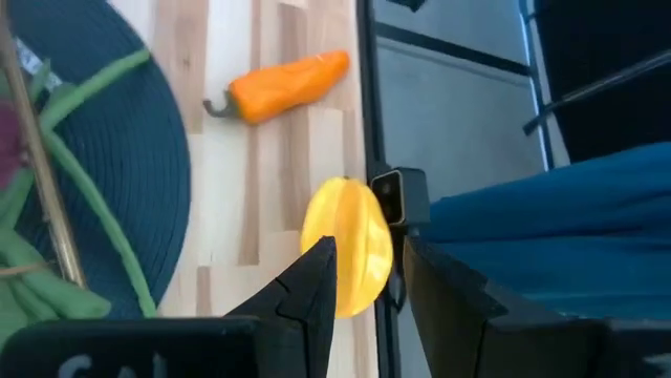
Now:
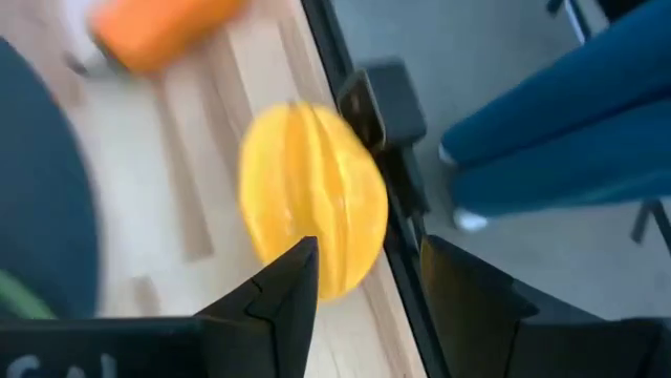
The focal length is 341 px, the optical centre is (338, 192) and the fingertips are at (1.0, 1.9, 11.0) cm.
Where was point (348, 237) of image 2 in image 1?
[365, 280]
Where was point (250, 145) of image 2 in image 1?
[316, 199]
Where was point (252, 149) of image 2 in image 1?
[316, 202]
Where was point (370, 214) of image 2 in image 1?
[381, 269]
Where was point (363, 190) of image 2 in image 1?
[380, 251]
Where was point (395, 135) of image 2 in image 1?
[409, 220]
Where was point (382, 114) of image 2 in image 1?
[404, 203]
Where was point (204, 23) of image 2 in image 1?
[298, 101]
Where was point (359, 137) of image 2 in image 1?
[383, 213]
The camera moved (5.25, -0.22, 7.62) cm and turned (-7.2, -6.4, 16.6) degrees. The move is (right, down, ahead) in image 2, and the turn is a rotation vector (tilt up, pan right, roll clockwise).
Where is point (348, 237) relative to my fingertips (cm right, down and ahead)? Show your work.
In image 1: (365, 280)
Lens distortion: small
With the camera's turn undone = (365, 280) rotated by (7.2, 6.4, -16.6) degrees = (420, 221)
Shift in x = 420 - 348 = 72 px
Pixels from centre = 420 - 338 = 82 px
Depth = (focal length * move right - pixels from centre * move ahead) / shift = (341 * 5.25 - 82 * 7.62) / 72 = (1790.25 - 624.84) / 72 = 1165.41 / 72 = 16.2 cm
Right of the camera = (x - centre x) * depth / focal length = (348 - 338) * 16.2 / 341 = 0.5 cm
Down from the camera = (y - centre y) * depth / focal length = (237 - 192) * 16.2 / 341 = 2.1 cm
From the fingertips = (right, down, depth) - fingertips = (0.5, 2.1, 16.2) - (1.0, 1.9, 11.0) = (-0.5, 0.2, 5.2) cm
Would closing now pinch that exact spot? no
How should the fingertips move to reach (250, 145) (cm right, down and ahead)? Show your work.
In image 1: (316, 199)
Lens distortion: small
With the camera's turn undone = (316, 199) rotated by (7.2, 6.4, -16.6) degrees = (350, 157)
Shift in x = 350 - 250 = 100 px
Pixels from centre = 350 - 338 = 12 px
Depth = (focal length * move right - pixels from centre * move ahead) / shift = (341 * 5.25 - 12 * 7.62) / 100 = (1790.25 - 91.44) / 100 = 1698.81 / 100 = 17.0 cm
Right of the camera = (x - centre x) * depth / focal length = (250 - 338) * 17.0 / 341 = -4.4 cm
Down from the camera = (y - centre y) * depth / focal length = (145 - 192) * 17.0 / 341 = -2.3 cm
From the fingertips = (right, down, depth) - fingertips = (-4.4, -2.3, 17.0) - (1.0, 1.9, 11.0) = (-5.4, -4.2, 6.0) cm
Would closing now pinch that exact spot? no
